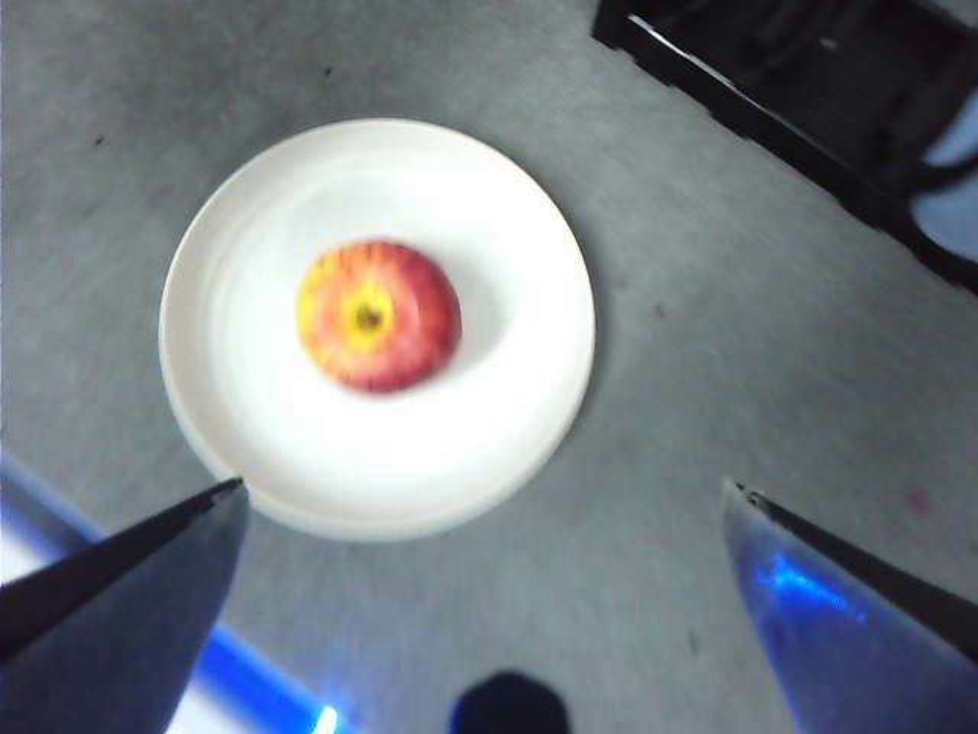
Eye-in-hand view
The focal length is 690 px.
Determine whether the apple at (x=378, y=314) is narrower than 0.17 m. Yes or no?
Yes
How far off is the apple at (x=378, y=314) from the plate at (x=338, y=462)?
0.086 m
Work out how far the apple at (x=378, y=314) is from the camera's viewpoint.
0.282 m
What distance separates the plate at (x=338, y=462) from the camera?
0.328 m
